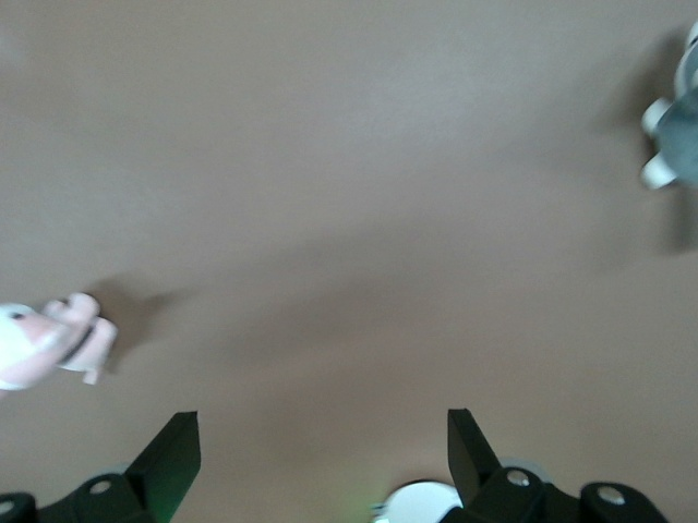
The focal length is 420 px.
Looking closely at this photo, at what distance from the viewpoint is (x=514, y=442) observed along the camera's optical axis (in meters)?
0.694

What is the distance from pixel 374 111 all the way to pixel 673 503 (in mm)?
801

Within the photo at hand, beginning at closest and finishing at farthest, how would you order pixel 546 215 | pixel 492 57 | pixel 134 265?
pixel 492 57 < pixel 546 215 < pixel 134 265

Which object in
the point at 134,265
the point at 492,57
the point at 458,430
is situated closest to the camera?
the point at 458,430

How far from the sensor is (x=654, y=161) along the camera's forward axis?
1.835 ft

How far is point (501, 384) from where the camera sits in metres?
0.670

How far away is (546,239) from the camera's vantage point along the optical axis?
2.003 ft

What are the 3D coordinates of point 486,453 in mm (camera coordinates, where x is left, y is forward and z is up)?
(-38, 118, -54)

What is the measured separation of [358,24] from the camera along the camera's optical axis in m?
0.560

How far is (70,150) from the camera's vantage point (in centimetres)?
62.7

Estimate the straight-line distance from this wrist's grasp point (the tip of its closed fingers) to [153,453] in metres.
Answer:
0.064

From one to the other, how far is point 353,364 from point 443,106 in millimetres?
411

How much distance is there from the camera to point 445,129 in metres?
0.585

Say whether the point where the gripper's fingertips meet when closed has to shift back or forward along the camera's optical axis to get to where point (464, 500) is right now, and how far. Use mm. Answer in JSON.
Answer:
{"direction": "back", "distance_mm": 75}

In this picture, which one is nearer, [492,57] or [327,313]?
[492,57]

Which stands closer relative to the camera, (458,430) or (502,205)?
(458,430)

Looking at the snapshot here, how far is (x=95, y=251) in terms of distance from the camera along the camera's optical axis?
2.175 ft

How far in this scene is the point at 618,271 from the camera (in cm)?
61.4

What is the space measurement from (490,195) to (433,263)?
0.414 feet

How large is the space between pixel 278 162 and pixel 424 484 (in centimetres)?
58.1

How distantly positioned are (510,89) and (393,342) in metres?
0.402

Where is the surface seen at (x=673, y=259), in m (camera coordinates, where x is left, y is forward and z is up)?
(-0.466, 0.605, 0.005)

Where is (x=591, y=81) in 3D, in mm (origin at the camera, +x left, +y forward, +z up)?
(-319, 556, 243)

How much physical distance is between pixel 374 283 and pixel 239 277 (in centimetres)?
21.0

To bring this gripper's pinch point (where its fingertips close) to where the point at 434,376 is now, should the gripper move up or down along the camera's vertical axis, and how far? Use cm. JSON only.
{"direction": "down", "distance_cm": 12.2}

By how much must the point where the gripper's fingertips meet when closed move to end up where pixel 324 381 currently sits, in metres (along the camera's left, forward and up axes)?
(0.034, 0.527, -0.135)

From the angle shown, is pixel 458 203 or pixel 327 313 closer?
pixel 458 203
